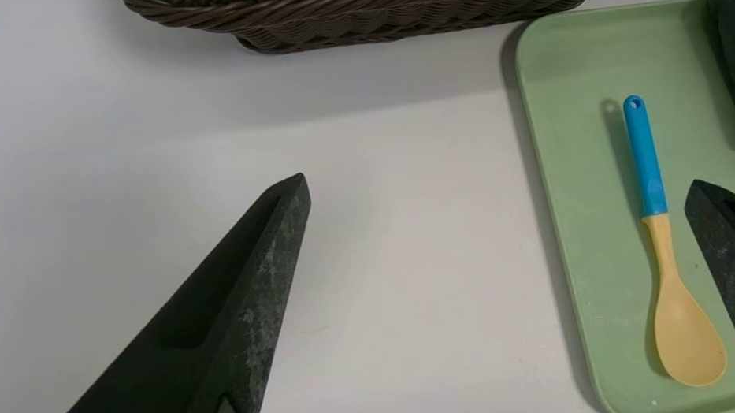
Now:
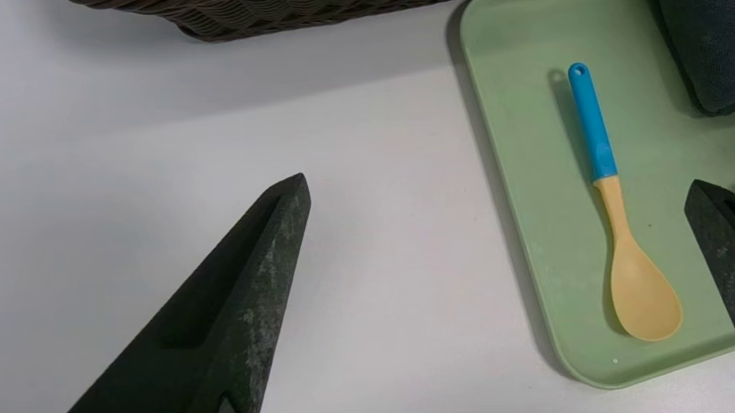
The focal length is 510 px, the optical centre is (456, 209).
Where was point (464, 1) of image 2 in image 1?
[520, 24]
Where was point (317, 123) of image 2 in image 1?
[368, 141]
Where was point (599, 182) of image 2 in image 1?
[649, 219]
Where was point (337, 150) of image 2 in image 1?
[386, 170]
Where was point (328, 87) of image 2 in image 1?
[380, 106]
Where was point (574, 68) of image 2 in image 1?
[630, 101]
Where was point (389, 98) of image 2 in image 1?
[440, 119]
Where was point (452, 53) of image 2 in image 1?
[506, 78]
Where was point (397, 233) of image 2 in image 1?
[441, 258]
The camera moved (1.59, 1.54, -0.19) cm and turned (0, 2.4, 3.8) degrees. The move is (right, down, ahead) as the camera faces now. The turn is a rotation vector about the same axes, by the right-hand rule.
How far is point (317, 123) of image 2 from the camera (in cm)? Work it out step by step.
Match in image 1: (368, 141)
Lens distortion: small
With the camera's turn undone = (368, 141) rotated by (0, -2.4, -3.8) degrees = (341, 147)
Disparity in x = 341 - 317 = 24 px
Pixels from centre = 341 - 456 = -115 px
Depth = (focal length * move right - pixels from centre * move ahead) / disparity = (510 * 1.59 - (-115) * (-0.19)) / 24 = (810.9 - 21.85) / 24 = 789.05 / 24 = 32.9 cm
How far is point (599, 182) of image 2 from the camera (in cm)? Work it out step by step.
Match in image 1: (649, 219)
Lens distortion: small
With the camera's turn undone = (649, 219) rotated by (0, -2.4, -3.8) degrees = (625, 207)
Disparity in x = 625 - 599 = 26 px
Pixels from centre = 625 - 456 = 169 px
Depth = (focal length * move right - pixels from centre * move ahead) / disparity = (510 * 1.59 - 169 * (-0.19)) / 26 = (810.9 - (-32.11)) / 26 = 843.01 / 26 = 32.4 cm
